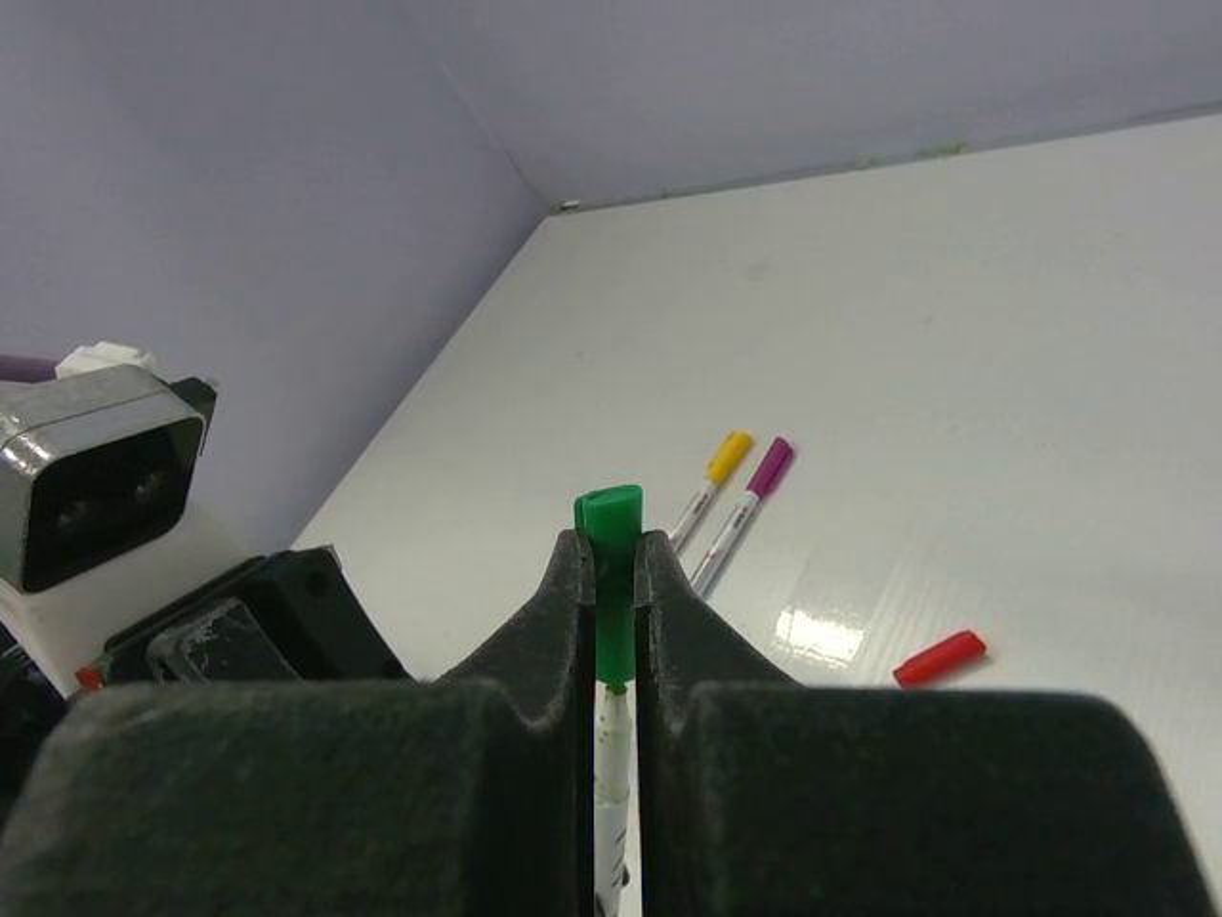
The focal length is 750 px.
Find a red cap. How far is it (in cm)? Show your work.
Location: (961, 648)
Endpoints: (898, 680), (980, 639)
Apparent size = √((980 − 898)² + (680 − 639)²) = 92 px
Real size ≈ 4.0 cm
Distance = focal length × real size ÷ apparent size = 750 × 4.0 ÷ 92 = 32.6 cm
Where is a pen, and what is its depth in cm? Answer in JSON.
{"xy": [778, 457], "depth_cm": 46.2}
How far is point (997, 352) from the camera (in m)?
0.43
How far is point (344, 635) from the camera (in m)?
0.20
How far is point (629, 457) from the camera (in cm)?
55.1
